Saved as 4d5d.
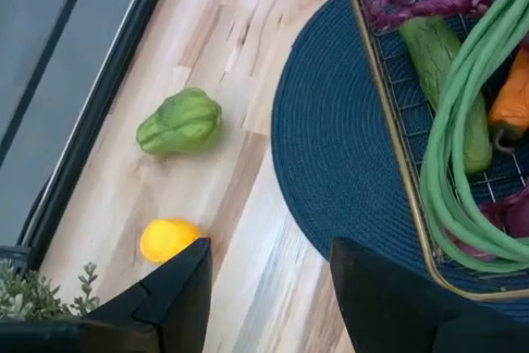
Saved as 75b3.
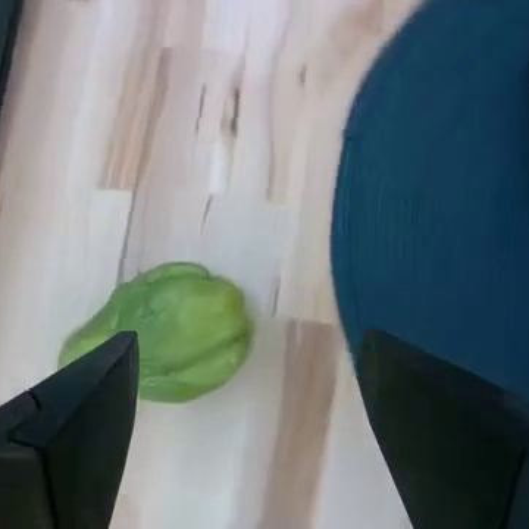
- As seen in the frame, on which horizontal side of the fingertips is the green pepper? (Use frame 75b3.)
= left
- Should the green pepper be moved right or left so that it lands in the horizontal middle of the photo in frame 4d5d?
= right
